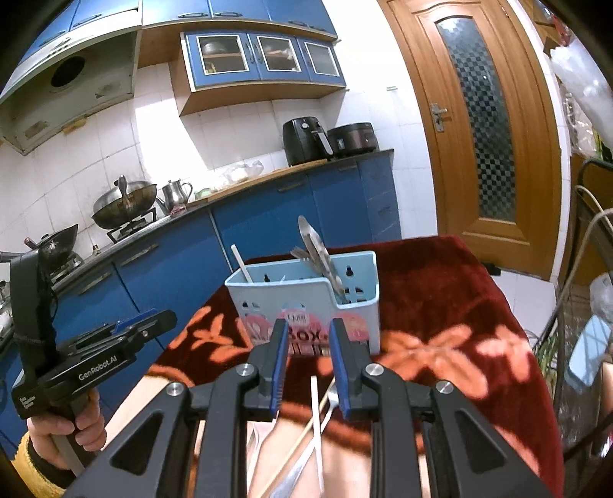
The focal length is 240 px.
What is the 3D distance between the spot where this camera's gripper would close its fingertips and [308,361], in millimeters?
177

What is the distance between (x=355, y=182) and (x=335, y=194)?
179 mm

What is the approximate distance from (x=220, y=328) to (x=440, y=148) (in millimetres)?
1454

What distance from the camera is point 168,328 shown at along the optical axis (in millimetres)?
179

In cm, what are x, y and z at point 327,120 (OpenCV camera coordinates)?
(16.1, -114.5, 158.3)

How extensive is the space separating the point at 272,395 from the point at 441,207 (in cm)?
157.6

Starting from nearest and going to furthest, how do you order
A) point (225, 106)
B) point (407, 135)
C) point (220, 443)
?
point (220, 443), point (225, 106), point (407, 135)

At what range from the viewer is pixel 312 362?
280 mm

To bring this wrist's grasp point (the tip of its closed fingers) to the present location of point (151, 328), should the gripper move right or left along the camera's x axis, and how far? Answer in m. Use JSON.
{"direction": "left", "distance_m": 0.132}

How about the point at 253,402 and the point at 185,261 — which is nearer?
the point at 253,402

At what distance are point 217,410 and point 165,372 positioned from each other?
35.8cm

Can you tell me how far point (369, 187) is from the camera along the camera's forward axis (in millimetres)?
1293

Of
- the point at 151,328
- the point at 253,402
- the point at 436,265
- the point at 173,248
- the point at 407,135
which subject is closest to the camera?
the point at 253,402

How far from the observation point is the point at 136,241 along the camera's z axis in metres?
0.587

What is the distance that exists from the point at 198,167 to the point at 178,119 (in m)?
0.322

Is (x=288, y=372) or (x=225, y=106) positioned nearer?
(x=288, y=372)

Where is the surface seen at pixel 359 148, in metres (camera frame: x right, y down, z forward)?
(0.326, -0.727, 1.297)

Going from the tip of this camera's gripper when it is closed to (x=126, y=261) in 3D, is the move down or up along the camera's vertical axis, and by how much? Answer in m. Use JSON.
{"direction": "up", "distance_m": 0.050}

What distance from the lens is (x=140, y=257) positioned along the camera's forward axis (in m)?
0.611

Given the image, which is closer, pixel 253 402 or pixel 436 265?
pixel 253 402

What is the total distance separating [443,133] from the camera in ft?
3.450

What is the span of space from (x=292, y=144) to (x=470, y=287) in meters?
1.212

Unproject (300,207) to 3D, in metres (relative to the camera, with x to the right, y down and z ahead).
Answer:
(-0.029, -0.254, 1.001)

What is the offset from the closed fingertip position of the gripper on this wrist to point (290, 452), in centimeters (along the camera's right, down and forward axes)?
(-1.7, 14.2, 4.3)

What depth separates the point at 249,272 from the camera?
1.122 feet

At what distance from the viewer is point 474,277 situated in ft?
1.025

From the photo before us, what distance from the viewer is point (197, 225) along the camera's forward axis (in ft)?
2.375
